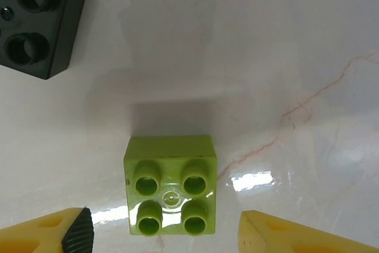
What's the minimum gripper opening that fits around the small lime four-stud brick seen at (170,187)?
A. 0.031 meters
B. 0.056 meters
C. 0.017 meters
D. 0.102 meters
A
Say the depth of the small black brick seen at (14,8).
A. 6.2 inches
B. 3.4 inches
B
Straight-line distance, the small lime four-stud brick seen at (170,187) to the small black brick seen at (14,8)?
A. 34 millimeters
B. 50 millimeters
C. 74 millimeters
C
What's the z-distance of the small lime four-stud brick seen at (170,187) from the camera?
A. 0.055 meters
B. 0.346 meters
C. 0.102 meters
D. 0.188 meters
C
